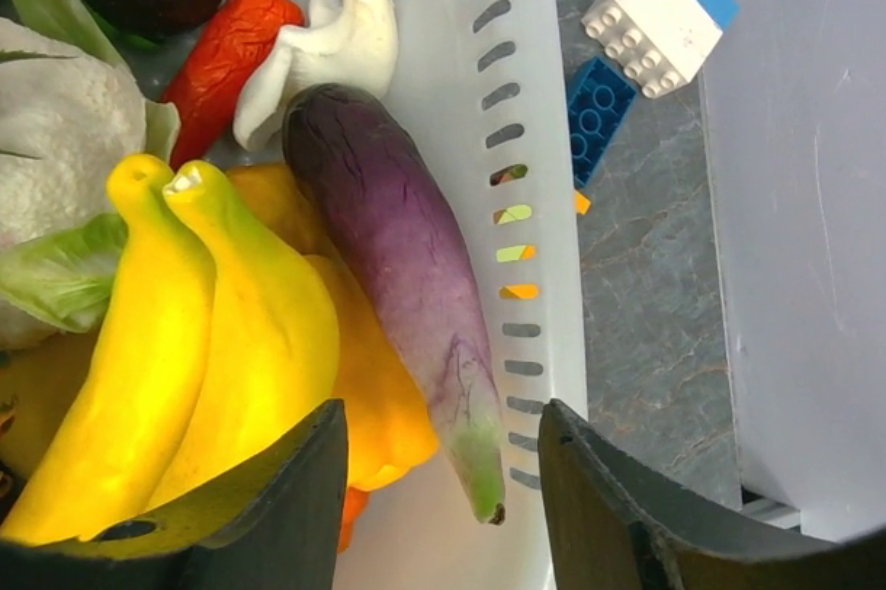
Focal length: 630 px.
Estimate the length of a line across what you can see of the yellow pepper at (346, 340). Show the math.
True size ≈ 13.3 cm
Edges: (277, 164), (400, 477)
Size in the image = sqrt((400 - 277)^2 + (477 - 164)^2) = 336 px
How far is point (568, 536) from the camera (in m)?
0.109
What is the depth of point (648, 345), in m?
0.379
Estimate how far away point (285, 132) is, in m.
0.230
